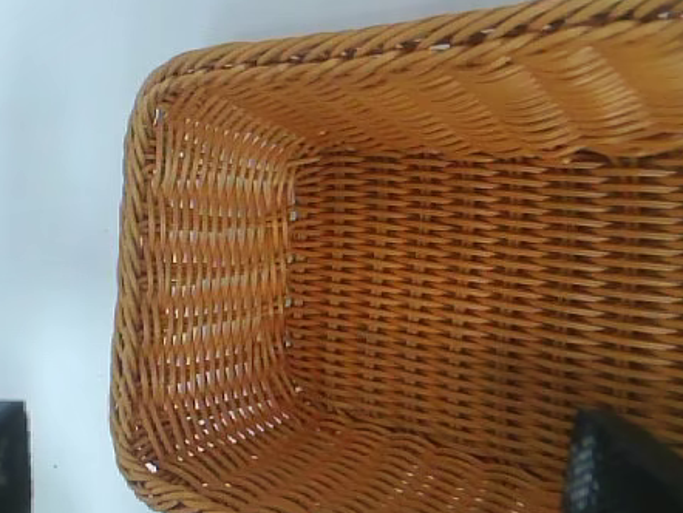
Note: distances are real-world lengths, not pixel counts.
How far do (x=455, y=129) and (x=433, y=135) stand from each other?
12 millimetres

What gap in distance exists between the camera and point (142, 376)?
0.35 m

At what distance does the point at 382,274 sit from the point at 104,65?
25.5 cm

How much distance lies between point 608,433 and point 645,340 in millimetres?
181

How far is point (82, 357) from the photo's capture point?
1.651ft

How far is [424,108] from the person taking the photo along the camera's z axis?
29.0 cm

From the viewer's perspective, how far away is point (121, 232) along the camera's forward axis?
1.129 feet

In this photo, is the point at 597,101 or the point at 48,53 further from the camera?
the point at 48,53

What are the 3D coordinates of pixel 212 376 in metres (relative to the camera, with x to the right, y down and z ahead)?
(-0.060, 0.056, 0.368)

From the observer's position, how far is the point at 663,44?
205 mm

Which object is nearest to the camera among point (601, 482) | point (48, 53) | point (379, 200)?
point (601, 482)

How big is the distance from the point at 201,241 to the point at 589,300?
0.17m

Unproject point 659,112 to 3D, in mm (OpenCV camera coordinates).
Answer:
(99, -45, 256)

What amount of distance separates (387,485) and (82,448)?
267 millimetres

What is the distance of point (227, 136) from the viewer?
353 millimetres

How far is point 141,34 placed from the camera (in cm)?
46.8

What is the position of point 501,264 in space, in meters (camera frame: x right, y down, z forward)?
(0.062, 0.003, 0.311)

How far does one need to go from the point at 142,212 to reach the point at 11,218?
266 millimetres

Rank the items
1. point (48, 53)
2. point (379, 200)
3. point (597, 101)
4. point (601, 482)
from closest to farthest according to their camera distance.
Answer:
point (601, 482), point (597, 101), point (379, 200), point (48, 53)

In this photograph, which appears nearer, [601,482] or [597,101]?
[601,482]

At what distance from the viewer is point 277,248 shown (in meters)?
0.38

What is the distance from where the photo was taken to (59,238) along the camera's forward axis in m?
0.52
